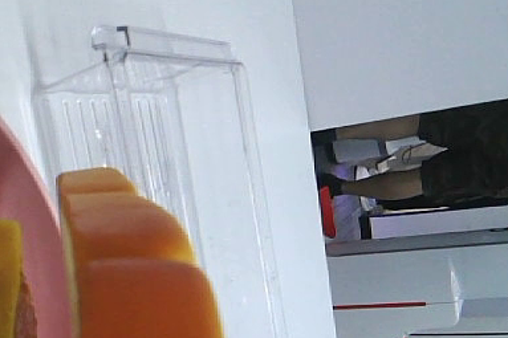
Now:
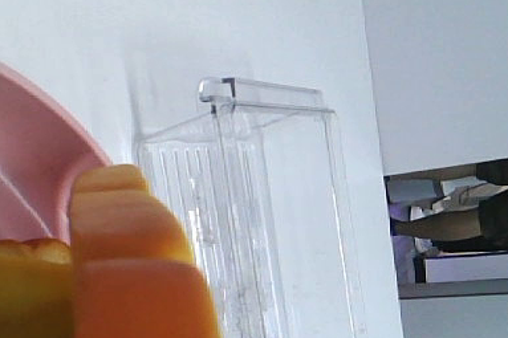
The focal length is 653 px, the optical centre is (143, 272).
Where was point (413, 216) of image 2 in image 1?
[358, 176]
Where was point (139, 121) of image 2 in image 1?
[39, 70]
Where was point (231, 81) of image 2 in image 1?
[125, 29]
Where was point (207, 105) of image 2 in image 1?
[99, 53]
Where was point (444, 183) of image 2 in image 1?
[388, 143]
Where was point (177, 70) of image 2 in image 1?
[79, 20]
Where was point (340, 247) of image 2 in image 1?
[251, 198]
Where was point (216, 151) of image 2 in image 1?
[111, 100]
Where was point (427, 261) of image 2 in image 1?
[372, 219]
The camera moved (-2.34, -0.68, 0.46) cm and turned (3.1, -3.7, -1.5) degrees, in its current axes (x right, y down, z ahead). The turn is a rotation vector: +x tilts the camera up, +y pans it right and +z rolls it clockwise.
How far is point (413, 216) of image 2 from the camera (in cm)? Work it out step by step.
In image 1: (358, 176)
Lens distortion: small
With the camera's turn undone = (358, 176) rotated by (-3.1, 3.7, 1.5) degrees = (406, 216)
Disparity in x = 406 - 413 = -7 px, too small to triangulate
Estimated depth: about 353.1 cm
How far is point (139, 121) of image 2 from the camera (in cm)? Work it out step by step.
In image 1: (39, 70)
Lens distortion: small
With the camera's turn undone = (39, 70) rotated by (-3.1, 3.7, 1.5) degrees = (88, 107)
Disparity in x = 88 - 139 = -51 px
Pixels from centre = 88 - 143 = -55 px
Depth = (focal length * move right - pixels from centre * move ahead) / disparity = (653 * (-2.34) - (-55) * 0.46) / (-51) = (-1528.02 - (-25.3)) / (-51) = -1502.72 / (-51) = 29.5 cm
